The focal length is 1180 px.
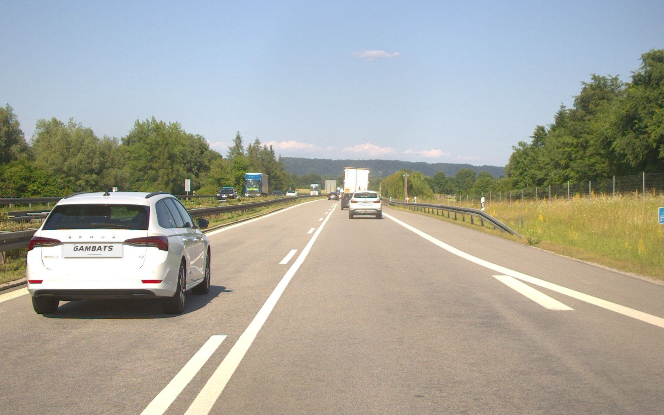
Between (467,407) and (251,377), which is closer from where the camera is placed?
(467,407)

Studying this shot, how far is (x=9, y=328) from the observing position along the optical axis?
11938 millimetres

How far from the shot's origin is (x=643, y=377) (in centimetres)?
975

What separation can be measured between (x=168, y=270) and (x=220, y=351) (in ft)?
5.57

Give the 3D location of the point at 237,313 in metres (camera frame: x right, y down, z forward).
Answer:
(-1.13, 1.33, 14.46)

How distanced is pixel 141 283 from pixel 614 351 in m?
4.56

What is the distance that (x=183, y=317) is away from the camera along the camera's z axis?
14.0 metres

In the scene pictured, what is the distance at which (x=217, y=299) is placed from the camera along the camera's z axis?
16242 mm

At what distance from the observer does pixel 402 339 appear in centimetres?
1201

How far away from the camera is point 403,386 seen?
9.18 metres

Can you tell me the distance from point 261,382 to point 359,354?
1.79m

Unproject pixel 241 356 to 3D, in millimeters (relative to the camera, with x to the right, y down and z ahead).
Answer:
(-807, 1385, 10788)

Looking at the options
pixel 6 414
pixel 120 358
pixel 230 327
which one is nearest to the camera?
pixel 6 414

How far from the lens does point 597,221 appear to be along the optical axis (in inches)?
1789

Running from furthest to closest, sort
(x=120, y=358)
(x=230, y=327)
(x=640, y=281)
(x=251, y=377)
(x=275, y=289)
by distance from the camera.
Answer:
(x=640, y=281)
(x=275, y=289)
(x=230, y=327)
(x=120, y=358)
(x=251, y=377)

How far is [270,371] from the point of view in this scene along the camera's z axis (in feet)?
32.2

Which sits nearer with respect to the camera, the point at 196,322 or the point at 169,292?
the point at 169,292

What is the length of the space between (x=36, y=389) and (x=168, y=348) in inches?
96.8

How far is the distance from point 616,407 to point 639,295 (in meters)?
9.27

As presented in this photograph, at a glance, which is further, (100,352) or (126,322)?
(126,322)

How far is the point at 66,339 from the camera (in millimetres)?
11890

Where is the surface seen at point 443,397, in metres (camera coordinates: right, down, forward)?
(0.83, 1.42, 8.72)

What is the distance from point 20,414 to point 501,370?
4.08 meters
